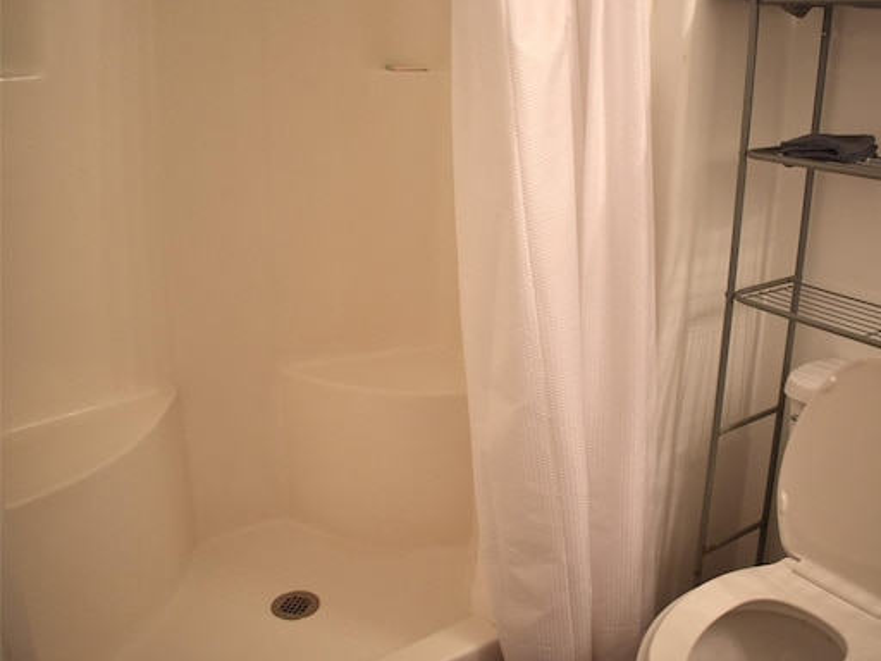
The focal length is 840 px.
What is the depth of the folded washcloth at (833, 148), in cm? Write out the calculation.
Opposite edges: (776, 147), (878, 149)
Physical size ≈ 18.0 cm
Size in the image = √((878 - 776)² + (149 - 147)²) = 102 px
Depth = focal length × physical size / size in the image = 840 × 18.0 / 102 = 148.2 cm
